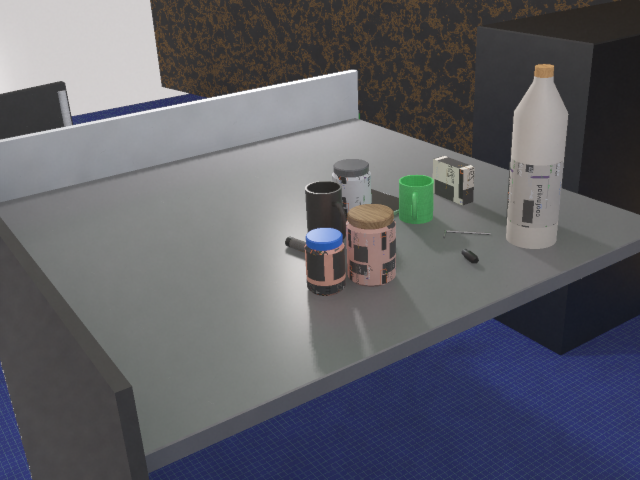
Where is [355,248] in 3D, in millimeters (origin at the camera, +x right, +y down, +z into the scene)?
(57, 14, 1200)

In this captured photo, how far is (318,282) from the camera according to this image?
1190mm

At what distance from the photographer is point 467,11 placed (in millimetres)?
3908

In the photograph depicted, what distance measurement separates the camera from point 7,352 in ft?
5.270

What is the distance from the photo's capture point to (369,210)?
1212 mm

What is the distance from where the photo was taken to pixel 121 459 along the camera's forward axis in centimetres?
88.7

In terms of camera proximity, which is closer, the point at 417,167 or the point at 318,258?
the point at 318,258

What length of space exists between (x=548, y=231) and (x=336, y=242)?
400 mm

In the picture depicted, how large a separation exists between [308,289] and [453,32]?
312.4 centimetres

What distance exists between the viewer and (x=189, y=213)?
1.544 meters

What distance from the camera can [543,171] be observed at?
1.262 metres

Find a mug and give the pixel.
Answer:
[325,206]

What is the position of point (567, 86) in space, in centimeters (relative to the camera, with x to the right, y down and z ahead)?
(70.1, -43.5, 213.1)

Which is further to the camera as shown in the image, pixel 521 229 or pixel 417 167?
pixel 417 167

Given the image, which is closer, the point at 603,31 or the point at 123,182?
the point at 123,182

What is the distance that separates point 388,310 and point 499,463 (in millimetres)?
1052

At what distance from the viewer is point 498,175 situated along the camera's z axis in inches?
65.39

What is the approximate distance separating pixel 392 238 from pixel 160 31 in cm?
519.9
